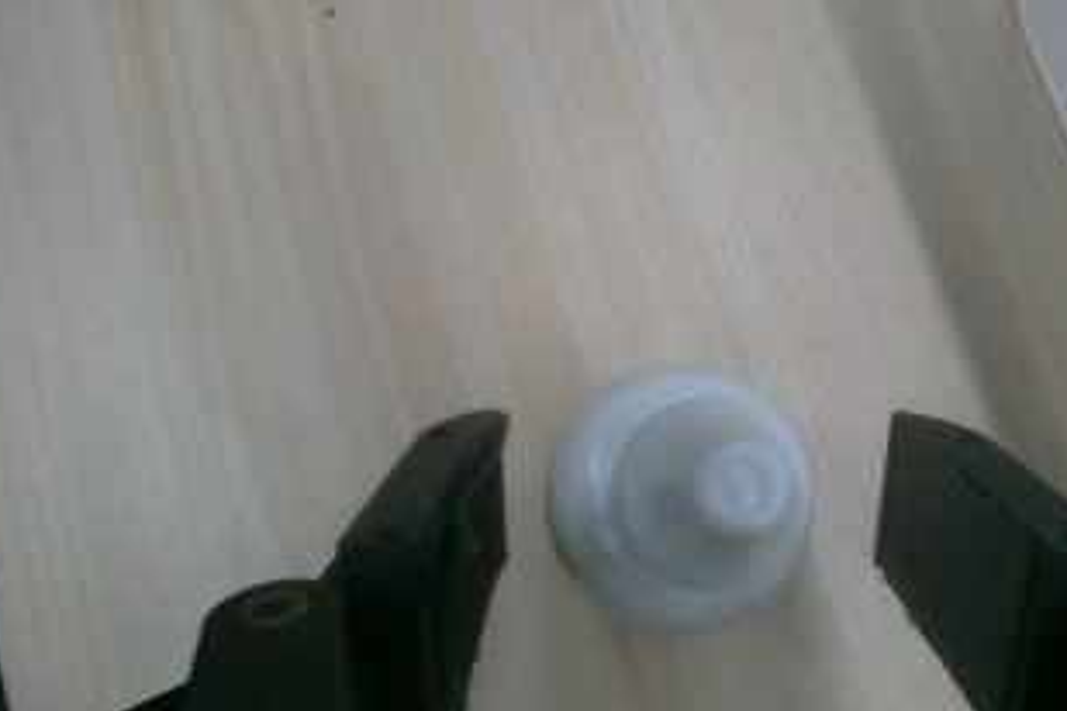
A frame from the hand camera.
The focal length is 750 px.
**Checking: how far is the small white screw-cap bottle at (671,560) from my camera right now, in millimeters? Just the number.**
124

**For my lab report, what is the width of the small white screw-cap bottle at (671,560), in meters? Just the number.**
0.046

